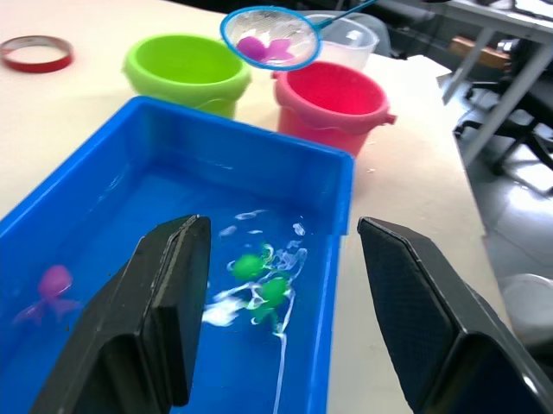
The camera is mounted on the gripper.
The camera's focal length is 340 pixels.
Is the spot at pixel (502, 114) more distant from the camera than 2 meters? Yes or no?
=> No.
What's the camera depth reading for the spot at pixel (282, 375)? No need to be exact.
=> 0.20 meters.
Please tell me the depth of the spot at pixel (251, 340) as seen from the camera. No need to be exact.
=> 0.21 meters.
Depth check: which is nearer the camera, the spot at pixel (65, 70) or the spot at pixel (154, 166)?
=> The spot at pixel (154, 166).
How far is the spot at pixel (276, 333) from where the picture was taken? No need to be exact.
=> 0.21 meters.
